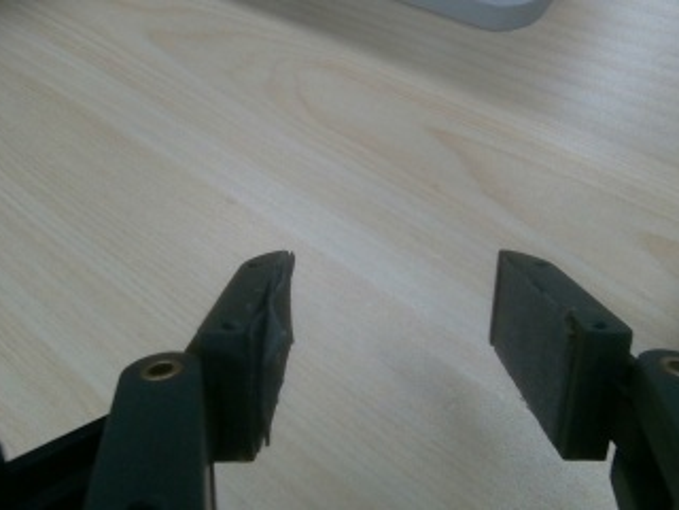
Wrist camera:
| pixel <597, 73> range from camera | 188 mm |
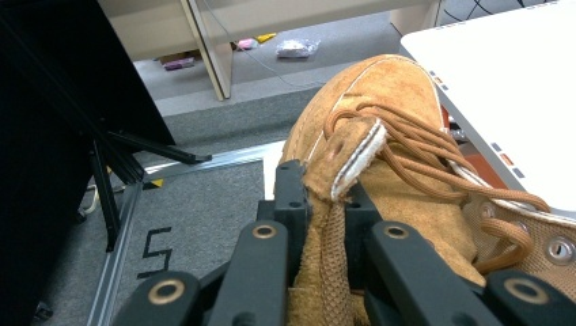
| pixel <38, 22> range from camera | 909 mm |
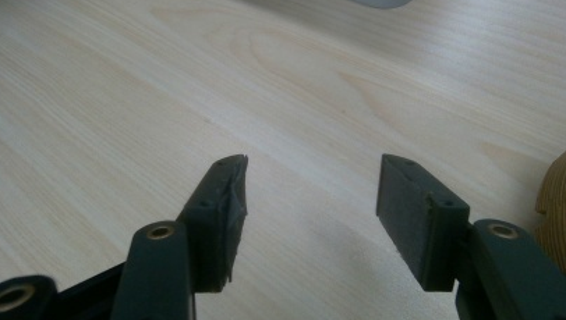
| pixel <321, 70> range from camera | 187 mm |
